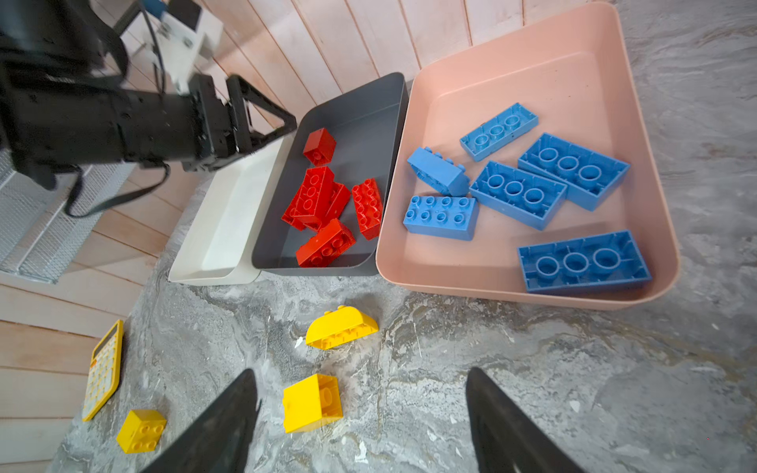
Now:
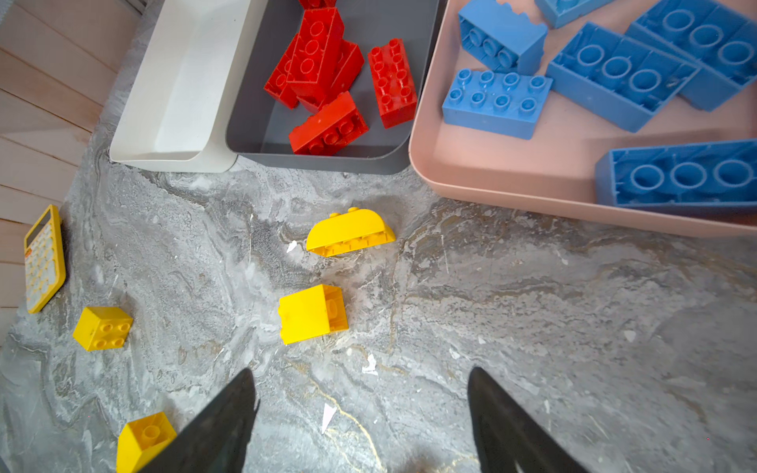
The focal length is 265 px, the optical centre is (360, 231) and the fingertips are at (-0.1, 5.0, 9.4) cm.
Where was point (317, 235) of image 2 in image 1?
[314, 330]
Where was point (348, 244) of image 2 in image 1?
[341, 336]
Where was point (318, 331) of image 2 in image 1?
[312, 418]
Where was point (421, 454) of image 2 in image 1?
out of view
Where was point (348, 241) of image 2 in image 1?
[340, 334]
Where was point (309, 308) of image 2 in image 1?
[306, 396]
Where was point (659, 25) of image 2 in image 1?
[537, 158]
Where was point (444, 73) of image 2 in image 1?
[403, 200]
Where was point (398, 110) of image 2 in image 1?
[374, 227]
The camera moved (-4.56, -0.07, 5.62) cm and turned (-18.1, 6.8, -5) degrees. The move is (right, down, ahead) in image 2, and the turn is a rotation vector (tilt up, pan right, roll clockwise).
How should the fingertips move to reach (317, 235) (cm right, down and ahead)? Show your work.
Same point in image 1: (314, 330)
Lens distortion: small
Corrected for the turn = (314, 330) rotated by (18.1, -6.8, 5) degrees = (280, 238)
Parallax in x = 280 - 317 = -37 px
Pixels from centre = 280 - 360 = -80 px
Depth = (focal length * move right - pixels from centre * move ahead) / parallax = (265 * (-4.56) - (-80) * 5.62) / (-37) = (-1208.4 - (-449.6)) / (-37) = -758.8 / (-37) = 20.5 cm
Right of the camera = (x - centre x) * depth / focal length = (317 - 360) * 20.5 / 265 = -3.3 cm
Down from the camera = (y - centre y) * depth / focal length = (235 - 231) * 20.5 / 265 = 0.3 cm
Offset = (right, down, depth) - fingertips = (-3.3, 0.3, 20.5) - (-0.1, 5.0, 9.4) = (-3.2, -4.7, 11.1) cm
Is that point where the fingertips would close? no
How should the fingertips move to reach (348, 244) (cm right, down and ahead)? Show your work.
Same point in image 1: (341, 336)
Lens distortion: small
Corrected for the turn = (341, 336) rotated by (18.1, -6.8, 5) degrees = (306, 245)
Parallax in x = 306 - 348 = -42 px
Pixels from centre = 306 - 360 = -54 px
Depth = (focal length * move right - pixels from centre * move ahead) / parallax = (265 * (-4.56) - (-54) * 5.62) / (-42) = (-1208.4 - (-303.48)) / (-42) = -904.92 / (-42) = 21.5 cm
Right of the camera = (x - centre x) * depth / focal length = (348 - 360) * 21.5 / 265 = -1.0 cm
Down from the camera = (y - centre y) * depth / focal length = (244 - 231) * 21.5 / 265 = 1.1 cm
Offset = (right, down, depth) - fingertips = (-1.0, 1.1, 21.5) - (-0.1, 5.0, 9.4) = (-0.9, -3.9, 12.1) cm
Is that point where the fingertips would close? no
